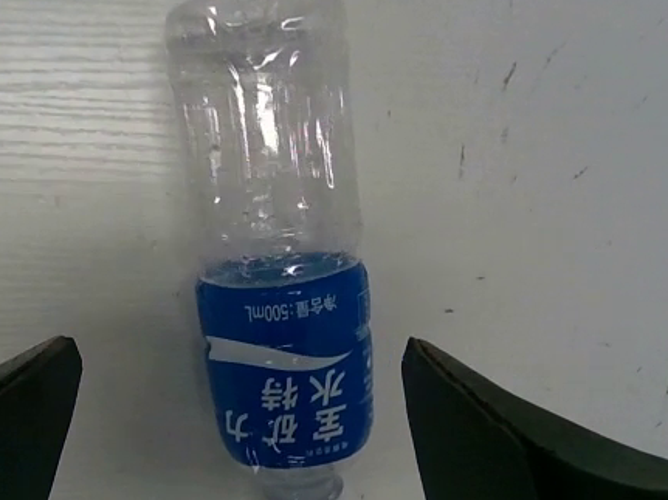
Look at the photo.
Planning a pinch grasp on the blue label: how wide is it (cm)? 5.9
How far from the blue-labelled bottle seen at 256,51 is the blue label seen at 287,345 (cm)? 10.9
